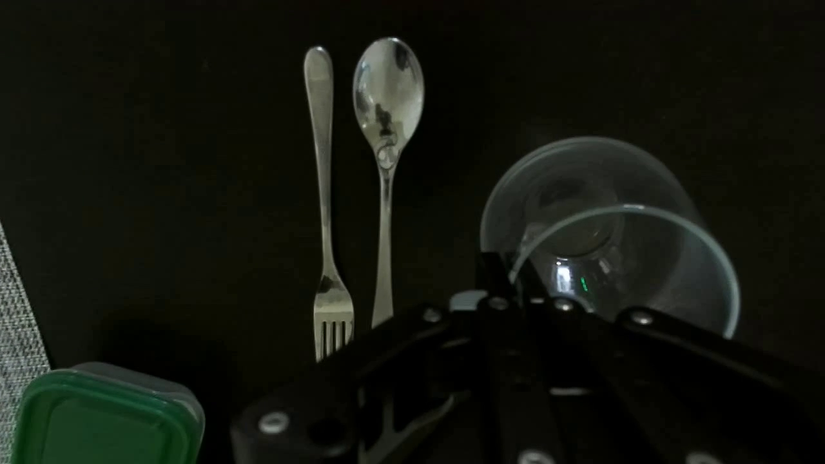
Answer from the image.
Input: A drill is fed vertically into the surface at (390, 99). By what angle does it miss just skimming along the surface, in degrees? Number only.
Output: 70
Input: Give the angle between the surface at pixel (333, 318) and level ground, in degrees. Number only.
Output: 0
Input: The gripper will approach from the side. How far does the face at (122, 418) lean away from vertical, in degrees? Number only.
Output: 88
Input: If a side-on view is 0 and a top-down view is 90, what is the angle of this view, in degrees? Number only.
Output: 70
